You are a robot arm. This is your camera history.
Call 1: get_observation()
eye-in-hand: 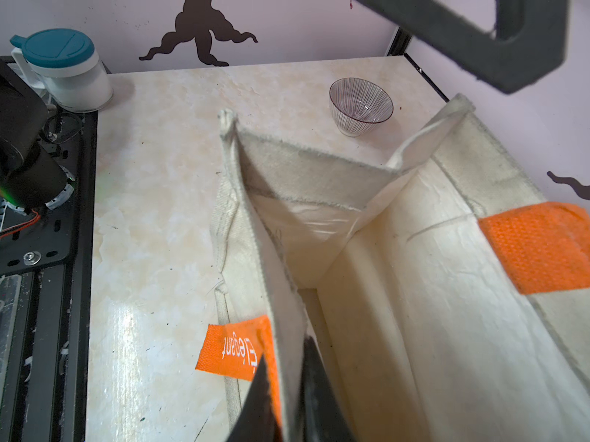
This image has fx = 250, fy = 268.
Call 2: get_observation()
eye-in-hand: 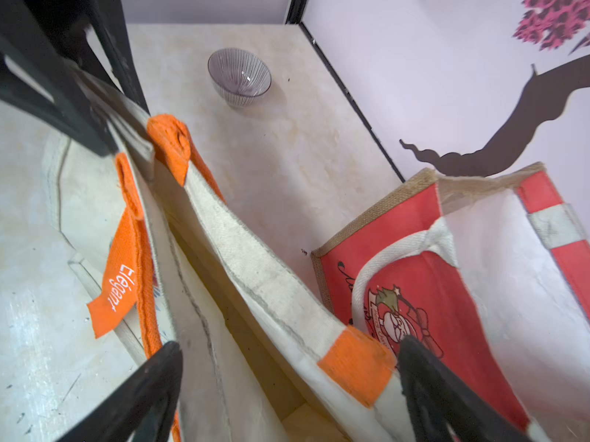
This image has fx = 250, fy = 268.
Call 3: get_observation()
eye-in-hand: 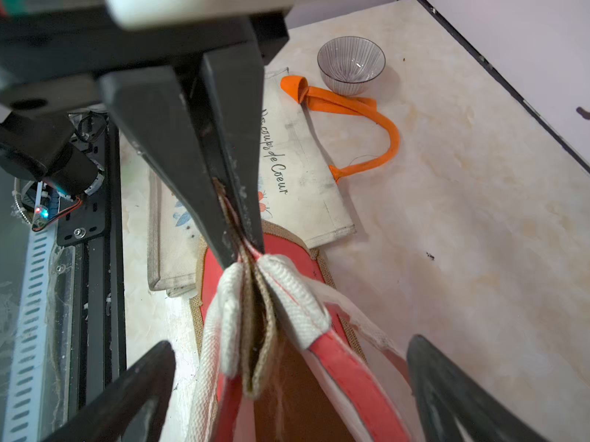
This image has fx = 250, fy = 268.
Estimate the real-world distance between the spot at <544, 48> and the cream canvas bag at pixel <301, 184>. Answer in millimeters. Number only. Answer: 476
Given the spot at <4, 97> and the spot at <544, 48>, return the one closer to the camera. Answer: spot at <4, 97>
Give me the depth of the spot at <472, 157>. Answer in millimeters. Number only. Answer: 406
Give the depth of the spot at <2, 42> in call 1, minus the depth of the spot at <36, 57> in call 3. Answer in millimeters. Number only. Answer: 349
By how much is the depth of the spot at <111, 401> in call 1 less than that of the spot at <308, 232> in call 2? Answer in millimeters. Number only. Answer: 192
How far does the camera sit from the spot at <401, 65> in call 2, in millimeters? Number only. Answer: 520
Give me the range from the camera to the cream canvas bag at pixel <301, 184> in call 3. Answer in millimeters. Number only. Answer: 370
